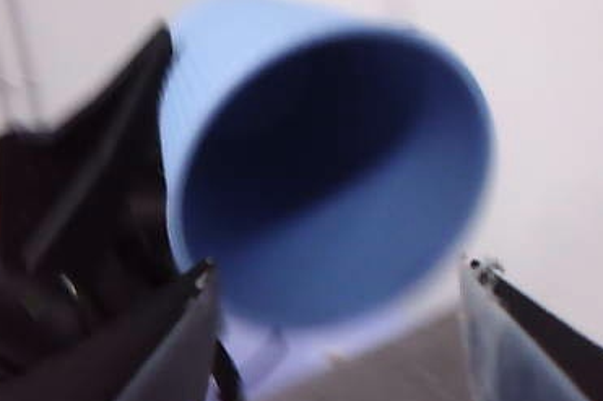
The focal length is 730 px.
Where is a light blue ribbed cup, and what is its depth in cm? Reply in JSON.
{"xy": [329, 138], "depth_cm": 26.8}
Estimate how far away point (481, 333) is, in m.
0.10
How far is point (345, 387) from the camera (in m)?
1.02
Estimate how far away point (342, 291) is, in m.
0.22
